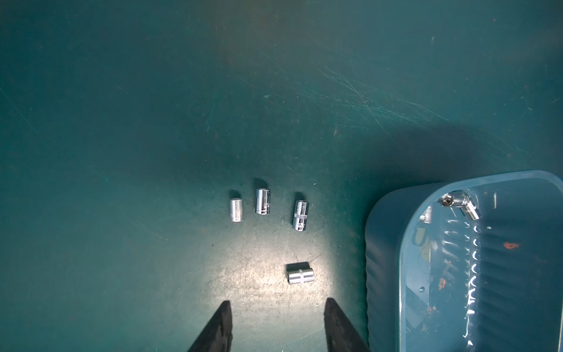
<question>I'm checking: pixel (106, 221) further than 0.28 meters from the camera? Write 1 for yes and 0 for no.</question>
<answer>0</answer>
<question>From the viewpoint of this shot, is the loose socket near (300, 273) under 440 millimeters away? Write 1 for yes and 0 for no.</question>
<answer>1</answer>
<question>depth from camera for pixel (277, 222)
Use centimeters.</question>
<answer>19 centimeters</answer>
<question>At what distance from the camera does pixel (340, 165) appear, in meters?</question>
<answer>0.19 meters</answer>
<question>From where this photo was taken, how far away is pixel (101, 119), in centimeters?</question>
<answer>16 centimeters</answer>
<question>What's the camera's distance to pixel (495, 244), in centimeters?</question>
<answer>20 centimeters</answer>
